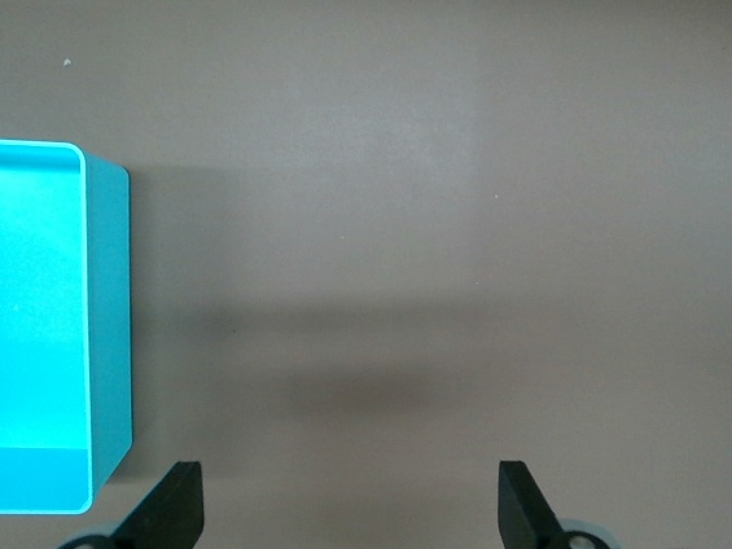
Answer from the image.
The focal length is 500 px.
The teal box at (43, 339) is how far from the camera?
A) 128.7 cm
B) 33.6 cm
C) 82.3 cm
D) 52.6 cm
D) 52.6 cm

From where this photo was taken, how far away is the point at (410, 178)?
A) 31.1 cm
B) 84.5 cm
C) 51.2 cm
C) 51.2 cm

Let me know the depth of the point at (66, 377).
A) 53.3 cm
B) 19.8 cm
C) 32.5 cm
A) 53.3 cm

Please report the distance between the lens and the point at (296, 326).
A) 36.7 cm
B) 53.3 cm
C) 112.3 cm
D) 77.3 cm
B) 53.3 cm

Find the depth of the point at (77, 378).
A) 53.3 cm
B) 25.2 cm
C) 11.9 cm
A) 53.3 cm

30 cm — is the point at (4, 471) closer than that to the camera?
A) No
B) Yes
A) No

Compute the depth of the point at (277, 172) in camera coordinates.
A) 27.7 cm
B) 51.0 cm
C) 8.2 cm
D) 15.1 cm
B) 51.0 cm

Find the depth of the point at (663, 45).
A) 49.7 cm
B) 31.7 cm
A) 49.7 cm

